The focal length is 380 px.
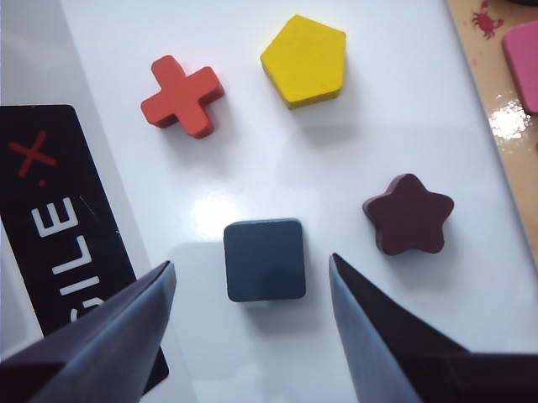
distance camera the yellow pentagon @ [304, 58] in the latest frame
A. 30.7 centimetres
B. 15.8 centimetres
B
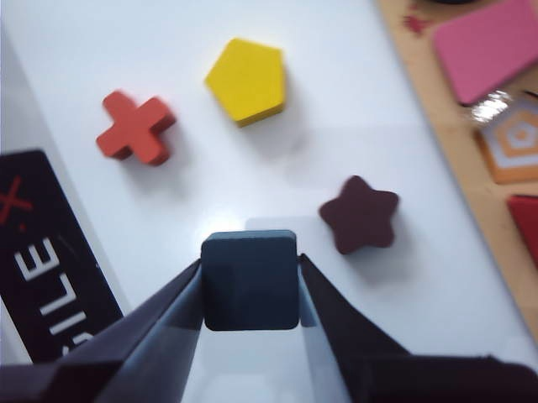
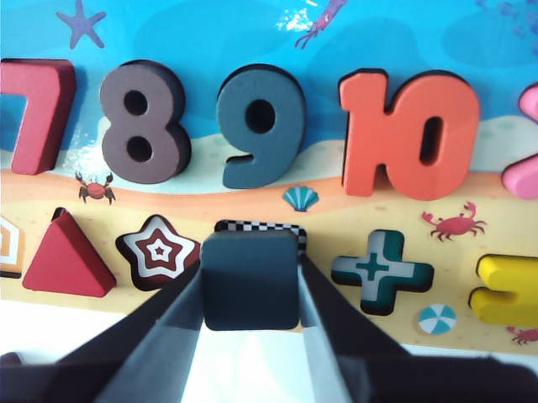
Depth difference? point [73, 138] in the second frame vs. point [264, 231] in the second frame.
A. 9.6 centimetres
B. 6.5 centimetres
B
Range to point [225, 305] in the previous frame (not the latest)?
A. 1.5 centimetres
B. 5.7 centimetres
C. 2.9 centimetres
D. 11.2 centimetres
D
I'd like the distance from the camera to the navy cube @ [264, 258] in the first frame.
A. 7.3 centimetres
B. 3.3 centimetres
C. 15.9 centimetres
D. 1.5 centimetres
C
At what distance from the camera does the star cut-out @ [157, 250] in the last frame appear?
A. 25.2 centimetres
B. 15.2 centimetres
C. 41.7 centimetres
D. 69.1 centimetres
B
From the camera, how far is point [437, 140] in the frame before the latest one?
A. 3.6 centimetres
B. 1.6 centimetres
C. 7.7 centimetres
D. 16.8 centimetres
D
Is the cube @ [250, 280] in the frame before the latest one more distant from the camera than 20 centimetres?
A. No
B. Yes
A
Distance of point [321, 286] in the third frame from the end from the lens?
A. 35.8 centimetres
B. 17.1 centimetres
B
